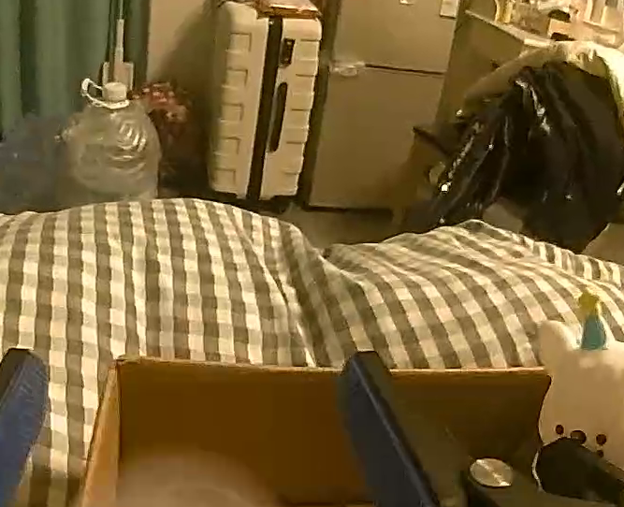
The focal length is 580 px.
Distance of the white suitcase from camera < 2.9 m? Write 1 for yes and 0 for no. 1
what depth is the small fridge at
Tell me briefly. Roughly 1.68 m from the viewpoint.
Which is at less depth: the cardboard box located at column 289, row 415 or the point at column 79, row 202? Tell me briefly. The cardboard box located at column 289, row 415, I think.
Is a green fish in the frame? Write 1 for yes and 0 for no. 0
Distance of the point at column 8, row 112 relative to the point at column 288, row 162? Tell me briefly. 1.04 m
